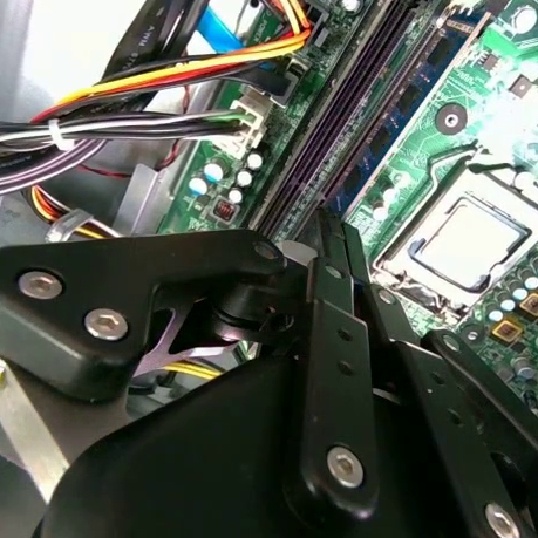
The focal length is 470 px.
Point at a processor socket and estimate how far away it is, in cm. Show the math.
Pixel: (477, 227)
Opposite edges: (416, 288), (512, 187)
Size in pixels = sqrt((512 - 416)^2 + (288 - 187)^2) = 139 px
Real size: about 5.9 cm
Distance = focal length * real size / size in pixels = 470 * 5.9 / 139 = 19.9 cm
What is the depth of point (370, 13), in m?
0.153
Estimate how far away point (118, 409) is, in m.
0.073
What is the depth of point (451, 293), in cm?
21.1
